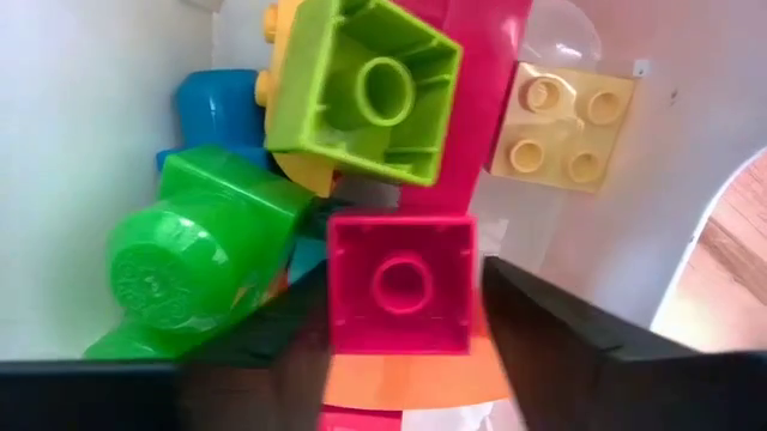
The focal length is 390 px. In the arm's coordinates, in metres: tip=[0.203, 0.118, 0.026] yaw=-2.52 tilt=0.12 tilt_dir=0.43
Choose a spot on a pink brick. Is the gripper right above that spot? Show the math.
Pink brick: pixel (402, 285)
Spot straight below the gripper: (420, 280)
Error right in the image ≈ -0.005 m
Error up in the image ≈ 0.007 m
Image right, in the arm's axes = (cos(yaw), sin(yaw)) = (cos(-2.52), sin(-2.52)) = (-0.813, -0.582)
Image up, in the arm's axes = (-sin(yaw), cos(yaw)) = (0.582, -0.813)
Move = error right · image right + error up · image up = -0.005 · (-0.813, -0.582) + 0.007 · (0.582, -0.813) = (0.008, -0.003) m
Goal = tip + move = (0.203, 0.118) + (0.008, -0.003) = (0.211, 0.115) m
Length of the move = √(0.008² + (-0.003)²) = 0.009 m
Lined up (within 0.02 m)? 0.009 < 0.02, so yes
